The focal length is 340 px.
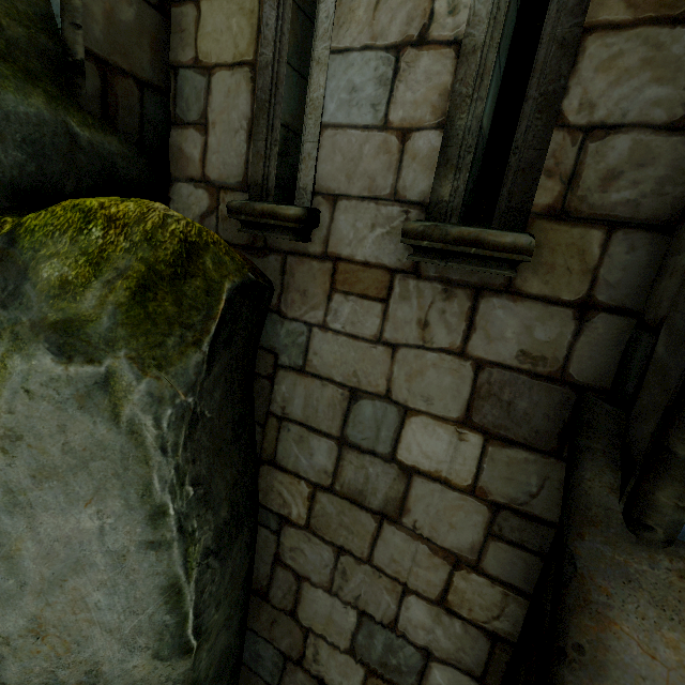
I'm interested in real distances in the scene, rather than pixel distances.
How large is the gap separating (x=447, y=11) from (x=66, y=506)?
2317mm

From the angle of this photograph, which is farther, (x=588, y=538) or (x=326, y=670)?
(x=326, y=670)

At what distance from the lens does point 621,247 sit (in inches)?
47.4

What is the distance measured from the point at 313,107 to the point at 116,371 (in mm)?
1420

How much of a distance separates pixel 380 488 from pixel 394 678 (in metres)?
1.04

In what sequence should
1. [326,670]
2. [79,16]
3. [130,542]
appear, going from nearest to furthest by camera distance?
[130,542] → [79,16] → [326,670]

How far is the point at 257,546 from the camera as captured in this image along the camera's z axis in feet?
6.93

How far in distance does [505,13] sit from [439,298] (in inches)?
41.7

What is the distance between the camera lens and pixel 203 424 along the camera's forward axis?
1.49 meters

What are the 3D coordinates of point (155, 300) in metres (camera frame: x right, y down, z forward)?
(-0.70, -0.16, 1.29)

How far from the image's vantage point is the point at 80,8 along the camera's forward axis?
1.52 m

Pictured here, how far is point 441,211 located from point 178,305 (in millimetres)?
1131

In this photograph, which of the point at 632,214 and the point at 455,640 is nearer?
the point at 632,214

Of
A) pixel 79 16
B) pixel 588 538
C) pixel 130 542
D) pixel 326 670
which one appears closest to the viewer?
pixel 588 538

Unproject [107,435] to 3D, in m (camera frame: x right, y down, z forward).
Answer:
(-0.85, 0.33, 1.24)

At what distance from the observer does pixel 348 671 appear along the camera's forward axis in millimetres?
1927

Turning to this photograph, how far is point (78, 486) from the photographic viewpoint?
1.23 meters

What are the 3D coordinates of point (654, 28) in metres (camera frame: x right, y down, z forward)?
(0.98, -0.99, 1.07)

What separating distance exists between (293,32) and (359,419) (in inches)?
75.3

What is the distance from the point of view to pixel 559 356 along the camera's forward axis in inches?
52.8

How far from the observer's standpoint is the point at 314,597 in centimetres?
197

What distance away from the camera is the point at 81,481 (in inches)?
48.6

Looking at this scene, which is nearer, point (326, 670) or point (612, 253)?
point (612, 253)
